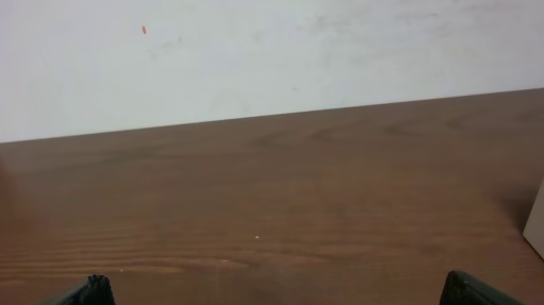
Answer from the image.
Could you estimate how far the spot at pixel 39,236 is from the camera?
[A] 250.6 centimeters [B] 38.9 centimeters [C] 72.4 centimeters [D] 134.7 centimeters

B

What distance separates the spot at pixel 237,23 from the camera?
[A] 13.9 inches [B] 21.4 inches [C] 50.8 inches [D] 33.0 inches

B

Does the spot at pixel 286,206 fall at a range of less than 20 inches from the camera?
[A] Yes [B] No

A

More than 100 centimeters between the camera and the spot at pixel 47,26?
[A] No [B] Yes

A

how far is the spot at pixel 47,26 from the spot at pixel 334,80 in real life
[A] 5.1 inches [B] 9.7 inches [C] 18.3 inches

C

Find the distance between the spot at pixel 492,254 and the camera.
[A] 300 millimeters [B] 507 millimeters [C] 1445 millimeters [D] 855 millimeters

A

